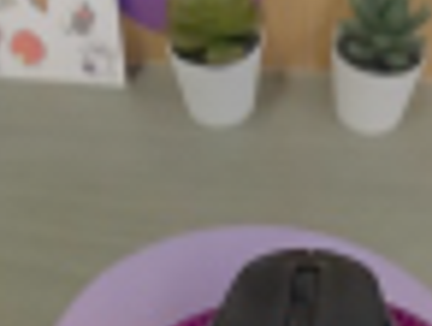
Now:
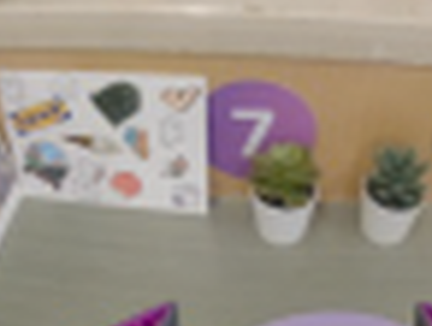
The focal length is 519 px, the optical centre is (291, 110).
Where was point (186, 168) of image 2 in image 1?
[93, 21]
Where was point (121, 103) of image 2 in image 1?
out of view
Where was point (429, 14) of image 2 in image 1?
out of view
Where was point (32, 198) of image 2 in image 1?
out of view
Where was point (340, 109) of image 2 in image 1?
out of view
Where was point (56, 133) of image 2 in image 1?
out of view
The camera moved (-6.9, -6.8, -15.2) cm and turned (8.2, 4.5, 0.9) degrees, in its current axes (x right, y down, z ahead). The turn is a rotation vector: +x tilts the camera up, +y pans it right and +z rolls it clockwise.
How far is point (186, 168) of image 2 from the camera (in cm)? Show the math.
In image 1: (93, 21)
Lens distortion: too large to triangulate
Depth by eye ≈ 49.9 cm
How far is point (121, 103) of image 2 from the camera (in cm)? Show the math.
In image 1: out of view, so can't triangulate
Depth by eye ≈ 46.7 cm
